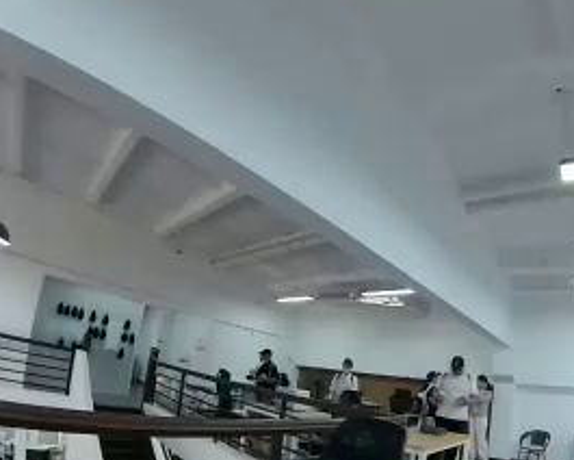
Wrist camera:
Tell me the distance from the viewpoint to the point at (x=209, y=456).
3.98 m.
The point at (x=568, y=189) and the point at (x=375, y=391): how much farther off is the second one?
3.41 m.
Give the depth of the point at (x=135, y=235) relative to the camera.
6.92 m.
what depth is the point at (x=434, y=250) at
2.84 m.
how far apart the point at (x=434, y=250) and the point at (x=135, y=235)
5.99 m.
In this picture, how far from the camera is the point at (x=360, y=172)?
2.25 m.
